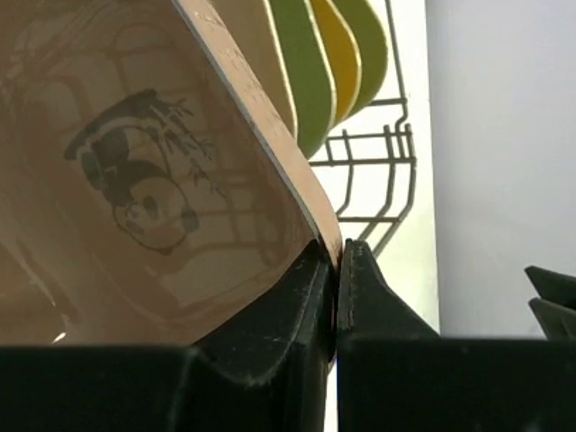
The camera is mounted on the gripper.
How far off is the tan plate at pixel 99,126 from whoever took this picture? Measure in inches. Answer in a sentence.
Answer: It's roughly 7.2 inches from the lens.
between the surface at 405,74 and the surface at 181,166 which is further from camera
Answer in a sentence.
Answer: I'd go with the surface at 405,74.
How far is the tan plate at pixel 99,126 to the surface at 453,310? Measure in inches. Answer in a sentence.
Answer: It's about 37.4 inches.
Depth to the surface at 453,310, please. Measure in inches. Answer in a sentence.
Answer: It's about 40.6 inches away.
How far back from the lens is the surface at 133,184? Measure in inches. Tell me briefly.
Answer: About 7.3 inches from the camera.
